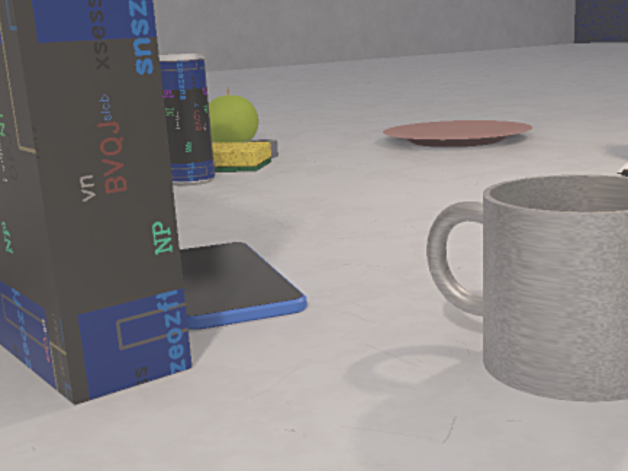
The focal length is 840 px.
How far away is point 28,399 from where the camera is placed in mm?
384

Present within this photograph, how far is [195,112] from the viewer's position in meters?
0.879

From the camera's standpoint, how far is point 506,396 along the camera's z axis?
0.355 m

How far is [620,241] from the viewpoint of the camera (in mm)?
327

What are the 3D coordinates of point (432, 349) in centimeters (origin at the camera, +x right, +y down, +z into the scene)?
(5.9, 5.7, 41.1)

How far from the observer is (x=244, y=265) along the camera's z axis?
55.0 centimetres

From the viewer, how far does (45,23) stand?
34.1cm

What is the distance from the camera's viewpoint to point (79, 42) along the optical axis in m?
0.350

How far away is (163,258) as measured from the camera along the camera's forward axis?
388 mm

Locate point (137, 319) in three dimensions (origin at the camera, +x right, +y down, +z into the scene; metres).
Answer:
(-0.080, 0.038, 0.385)
